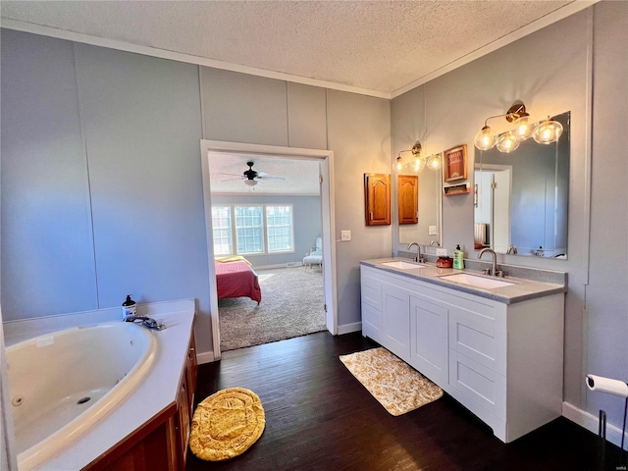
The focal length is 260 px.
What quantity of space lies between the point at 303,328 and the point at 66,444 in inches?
96.6

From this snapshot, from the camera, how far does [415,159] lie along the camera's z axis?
283 cm

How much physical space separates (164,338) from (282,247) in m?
6.22

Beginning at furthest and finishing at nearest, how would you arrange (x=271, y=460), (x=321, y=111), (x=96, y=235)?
(x=321, y=111)
(x=96, y=235)
(x=271, y=460)

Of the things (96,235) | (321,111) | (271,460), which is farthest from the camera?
(321,111)

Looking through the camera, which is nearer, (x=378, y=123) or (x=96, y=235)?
(x=96, y=235)

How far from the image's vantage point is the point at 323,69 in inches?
101

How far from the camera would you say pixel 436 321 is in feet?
6.64

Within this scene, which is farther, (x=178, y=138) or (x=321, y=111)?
(x=321, y=111)

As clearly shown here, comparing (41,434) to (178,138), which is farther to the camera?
(178,138)

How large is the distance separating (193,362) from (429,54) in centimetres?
336

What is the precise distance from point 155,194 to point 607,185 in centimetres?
323

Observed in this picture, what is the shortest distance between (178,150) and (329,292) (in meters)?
2.13

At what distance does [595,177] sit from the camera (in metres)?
1.65

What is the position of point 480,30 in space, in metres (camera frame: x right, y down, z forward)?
(1.28, -1.57, 2.04)

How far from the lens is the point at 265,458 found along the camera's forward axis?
154 cm

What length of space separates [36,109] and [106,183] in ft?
2.18

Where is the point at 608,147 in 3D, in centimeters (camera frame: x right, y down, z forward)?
(177, -53, 159)

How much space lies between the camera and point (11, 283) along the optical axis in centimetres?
197

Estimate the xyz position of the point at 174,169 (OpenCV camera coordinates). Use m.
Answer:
(-1.24, -0.59, 2.35)

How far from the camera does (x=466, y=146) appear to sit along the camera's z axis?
93.9 inches

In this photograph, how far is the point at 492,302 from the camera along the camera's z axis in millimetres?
1613

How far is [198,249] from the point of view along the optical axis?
2.46m
